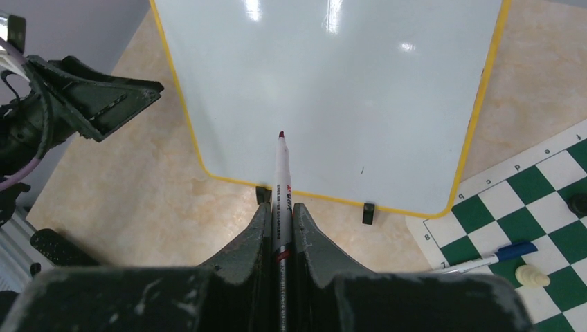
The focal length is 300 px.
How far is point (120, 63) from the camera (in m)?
0.61
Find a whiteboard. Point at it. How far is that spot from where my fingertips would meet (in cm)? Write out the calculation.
Where the fingertips would meet: at (285, 209), depth ≈ 14.9 cm
Whiteboard: at (349, 72), depth ≈ 29.7 cm
Ahead = object depth - fingertip depth = 29.7 - 14.9 = 14.8 cm
Right of the fingertips ≈ 5.9 cm
Down from the fingertips ≈ -11.5 cm
Total distance = √(ahead² + right² + down²) = √(14.8² + 5.9² + (-11.5)²) = 19.6 cm
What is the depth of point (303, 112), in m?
0.34
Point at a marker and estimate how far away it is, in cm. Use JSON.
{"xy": [510, 252], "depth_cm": 34.0}
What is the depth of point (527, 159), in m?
0.36
